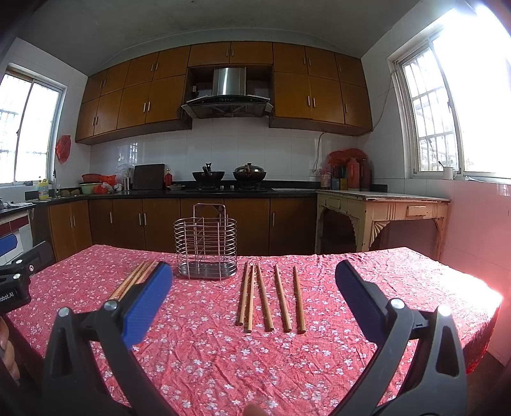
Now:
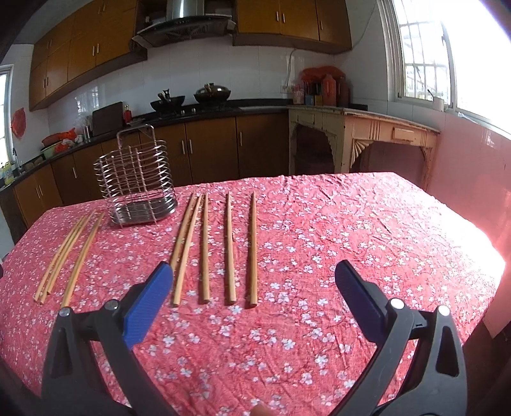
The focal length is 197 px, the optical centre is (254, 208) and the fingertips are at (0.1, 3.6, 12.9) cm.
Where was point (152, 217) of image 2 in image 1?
[219, 275]
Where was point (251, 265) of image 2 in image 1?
[299, 311]
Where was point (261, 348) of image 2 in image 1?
[309, 355]
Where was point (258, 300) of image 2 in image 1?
[305, 330]
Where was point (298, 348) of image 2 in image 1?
[333, 355]
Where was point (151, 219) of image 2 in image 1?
[217, 277]
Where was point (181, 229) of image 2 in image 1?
[244, 287]
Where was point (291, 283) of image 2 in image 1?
[326, 321]
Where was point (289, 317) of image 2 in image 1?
[326, 339]
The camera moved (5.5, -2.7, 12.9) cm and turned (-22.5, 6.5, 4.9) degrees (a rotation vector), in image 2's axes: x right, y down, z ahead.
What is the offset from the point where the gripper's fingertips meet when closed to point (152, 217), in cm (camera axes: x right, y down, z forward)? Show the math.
Same point in image 1: (219, 275)
Lens distortion: too large to triangulate
Estimated depth ~ 31.5 cm
Right of the camera ~ -18.1 cm
Down from the camera ~ 1.5 cm
From the fingertips = (right, down, depth) - fingertips = (-18.1, 1.5, 31.5) - (0.1, 3.6, 12.9) = (-18.2, -2.1, 18.6) cm
Would the fingertips close on that exact spot? no
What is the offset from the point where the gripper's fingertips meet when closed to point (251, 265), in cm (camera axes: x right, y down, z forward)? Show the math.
Same point in image 1: (299, 311)
Lens distortion: too large to triangulate
Estimated depth ~ 23.3 cm
Right of the camera ~ -0.4 cm
Down from the camera ~ 6.9 cm
From the fingertips = (right, down, depth) - fingertips = (-0.4, 6.9, 23.3) - (0.1, 3.6, 12.9) = (-0.5, 3.3, 10.4) cm
Would the fingertips close on that exact spot? no
